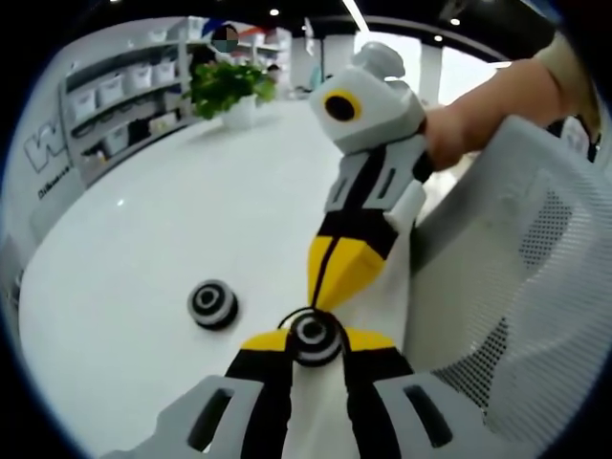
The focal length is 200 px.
[INFO] the point at [182, 334] distance to camera (centimetres): 13.5
[INFO] distance camera to the held wheel at [313, 338] (centimetres): 12.4
[INFO] distance from camera to the point at [333, 324] (centimetres): 13.1
[INFO] the point at [171, 346] depth (from camera) (centimetres): 12.5
[INFO] the point at [334, 208] compared to the point at [418, 225], nearer: point at [334, 208]
